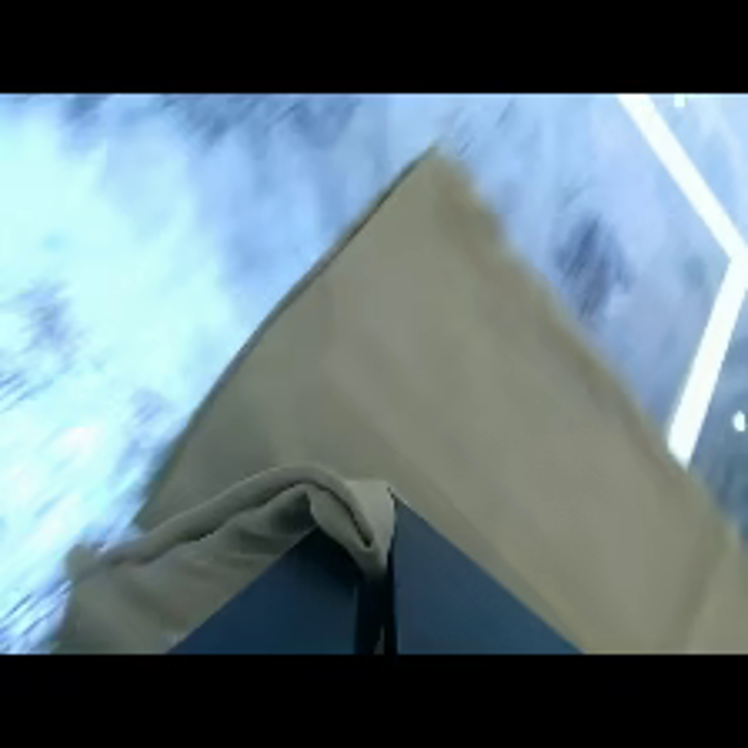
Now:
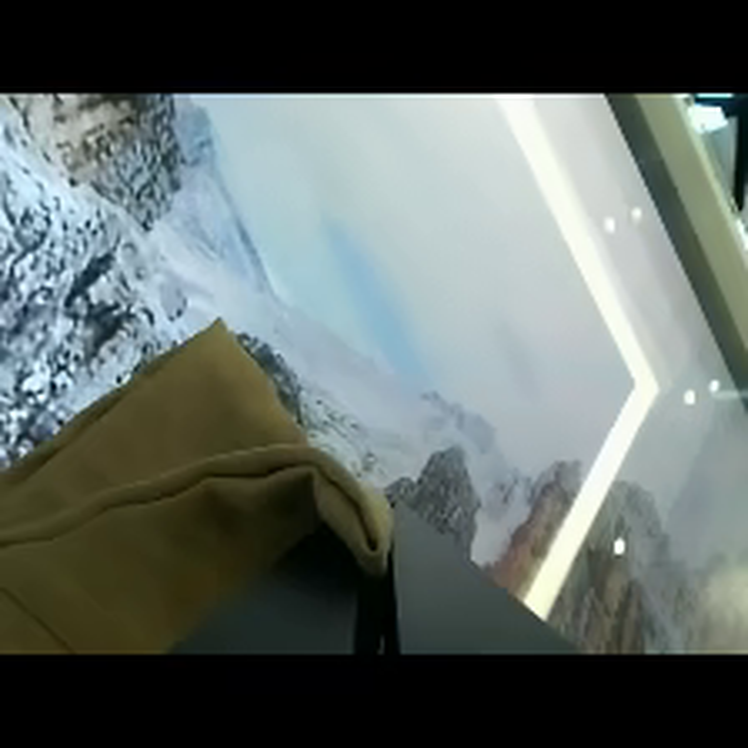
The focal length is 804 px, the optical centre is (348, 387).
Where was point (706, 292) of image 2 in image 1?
out of view
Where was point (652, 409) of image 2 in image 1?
out of view
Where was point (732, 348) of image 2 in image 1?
out of view
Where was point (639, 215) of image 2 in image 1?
out of view
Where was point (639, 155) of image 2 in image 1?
out of view
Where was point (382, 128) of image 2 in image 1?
out of view
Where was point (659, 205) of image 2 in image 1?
out of view
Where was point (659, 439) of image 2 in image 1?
out of view
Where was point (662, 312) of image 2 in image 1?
out of view
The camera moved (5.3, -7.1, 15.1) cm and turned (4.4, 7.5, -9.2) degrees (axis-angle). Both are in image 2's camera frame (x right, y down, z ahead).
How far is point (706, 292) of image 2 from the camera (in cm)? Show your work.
Same point in image 1: out of view, so can't triangulate
Estimated depth ≈ 65.2 cm
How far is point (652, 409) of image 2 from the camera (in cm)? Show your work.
Same point in image 1: out of view, so can't triangulate
Estimated depth ≈ 55.4 cm
